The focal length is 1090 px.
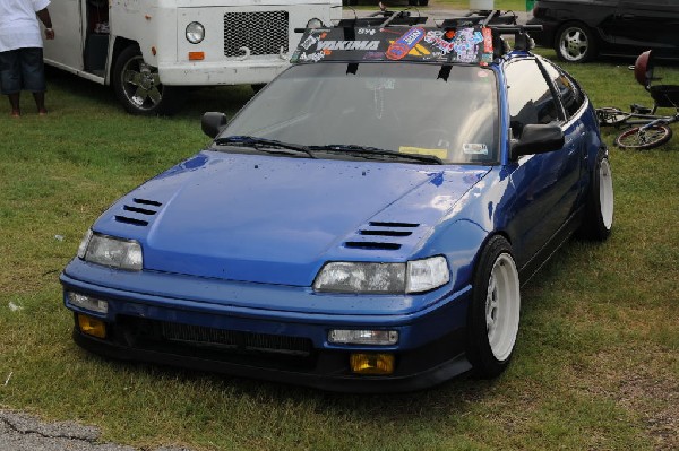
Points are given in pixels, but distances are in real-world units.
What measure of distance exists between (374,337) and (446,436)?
0.48 meters

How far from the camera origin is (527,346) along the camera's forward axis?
5.19 m

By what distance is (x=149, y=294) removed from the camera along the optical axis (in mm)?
4379

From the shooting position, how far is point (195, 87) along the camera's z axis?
13.0 metres

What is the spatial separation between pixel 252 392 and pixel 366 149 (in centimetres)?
140

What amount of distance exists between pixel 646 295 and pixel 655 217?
5.96ft

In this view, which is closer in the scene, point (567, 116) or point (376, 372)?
point (376, 372)

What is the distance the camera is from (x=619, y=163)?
30.9 ft

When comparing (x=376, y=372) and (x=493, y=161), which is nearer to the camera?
(x=376, y=372)

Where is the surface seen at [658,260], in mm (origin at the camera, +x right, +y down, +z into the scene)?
(1928, 212, 6570)

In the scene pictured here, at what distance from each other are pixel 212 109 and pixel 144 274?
769cm

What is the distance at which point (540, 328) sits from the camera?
17.7ft

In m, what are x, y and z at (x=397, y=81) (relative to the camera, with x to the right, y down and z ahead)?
(0.31, -0.76, 5.71)

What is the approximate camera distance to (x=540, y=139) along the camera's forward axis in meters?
5.26

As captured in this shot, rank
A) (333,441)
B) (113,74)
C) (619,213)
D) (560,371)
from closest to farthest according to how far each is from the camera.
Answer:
(333,441) → (560,371) → (619,213) → (113,74)

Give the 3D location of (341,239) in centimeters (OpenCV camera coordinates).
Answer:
(1, 5, 439)

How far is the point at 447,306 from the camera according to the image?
429 cm

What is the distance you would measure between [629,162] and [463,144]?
4557 mm

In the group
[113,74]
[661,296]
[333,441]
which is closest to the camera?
[333,441]

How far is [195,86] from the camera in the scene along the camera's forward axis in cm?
1205

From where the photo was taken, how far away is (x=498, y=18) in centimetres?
658

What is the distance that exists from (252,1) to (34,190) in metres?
3.74
